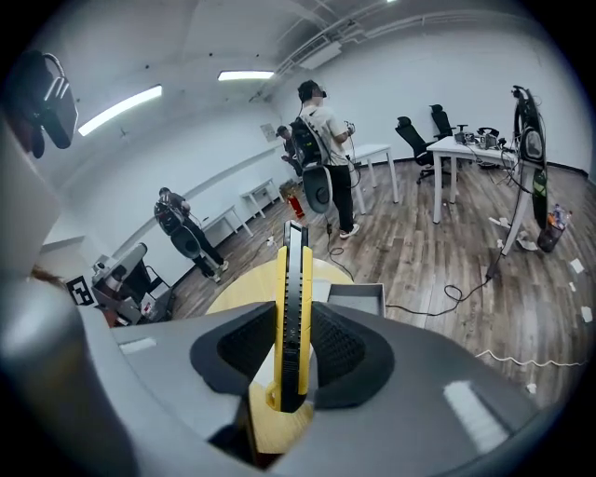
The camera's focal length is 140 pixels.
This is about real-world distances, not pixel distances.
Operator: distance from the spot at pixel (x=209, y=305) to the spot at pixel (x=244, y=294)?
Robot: 1.64 m
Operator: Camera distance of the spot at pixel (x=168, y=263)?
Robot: 2.30 m
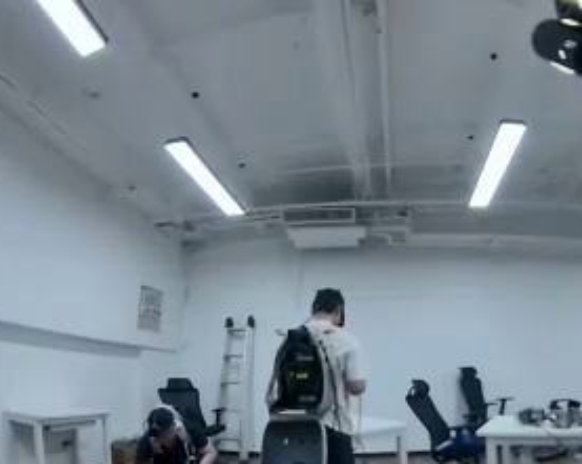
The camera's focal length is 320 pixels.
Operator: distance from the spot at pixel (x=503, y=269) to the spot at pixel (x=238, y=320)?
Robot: 3.46 m
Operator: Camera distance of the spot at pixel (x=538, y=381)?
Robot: 2.65 m
